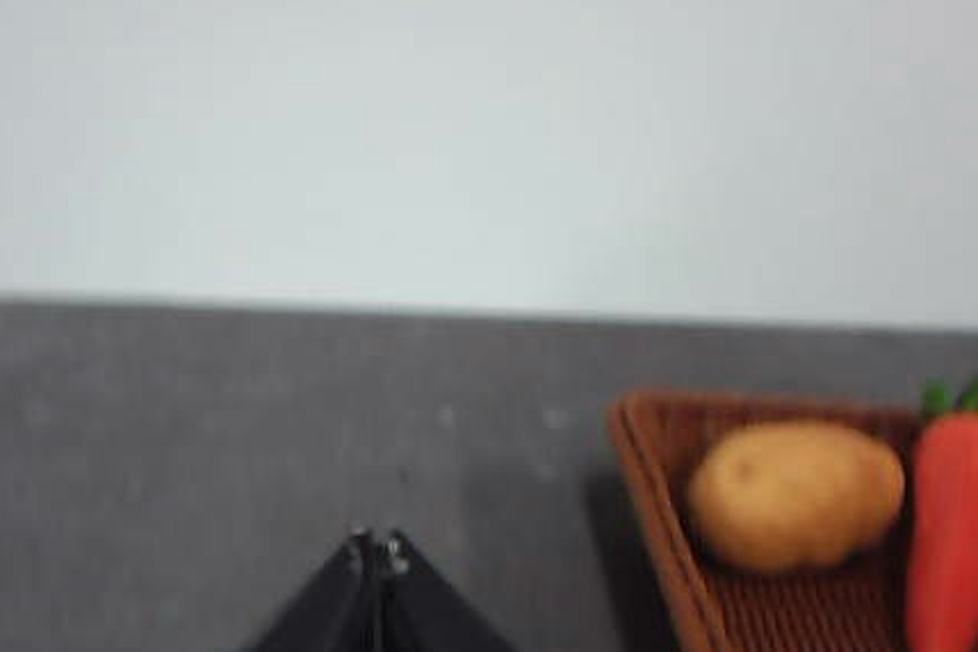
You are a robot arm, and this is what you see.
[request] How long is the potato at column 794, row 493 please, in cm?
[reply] 8.6 cm
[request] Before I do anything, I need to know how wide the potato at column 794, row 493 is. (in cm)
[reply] 6.1 cm
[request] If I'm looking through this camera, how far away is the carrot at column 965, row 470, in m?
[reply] 0.429 m
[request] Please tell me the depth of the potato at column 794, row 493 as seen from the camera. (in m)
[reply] 0.423 m
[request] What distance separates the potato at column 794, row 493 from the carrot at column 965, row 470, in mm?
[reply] 73 mm
